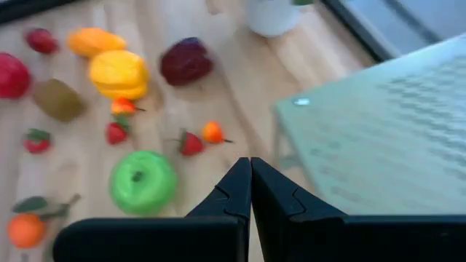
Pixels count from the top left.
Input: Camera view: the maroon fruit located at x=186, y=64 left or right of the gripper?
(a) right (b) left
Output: b
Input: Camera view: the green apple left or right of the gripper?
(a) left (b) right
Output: a
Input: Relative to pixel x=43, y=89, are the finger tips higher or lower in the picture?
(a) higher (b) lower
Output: b
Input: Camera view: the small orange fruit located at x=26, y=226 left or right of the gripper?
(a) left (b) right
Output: a
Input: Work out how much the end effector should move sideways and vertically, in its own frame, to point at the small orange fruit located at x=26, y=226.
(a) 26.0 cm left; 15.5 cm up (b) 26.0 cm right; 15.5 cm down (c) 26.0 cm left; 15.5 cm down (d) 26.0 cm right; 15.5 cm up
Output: c
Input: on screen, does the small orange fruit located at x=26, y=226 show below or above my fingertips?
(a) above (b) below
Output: b
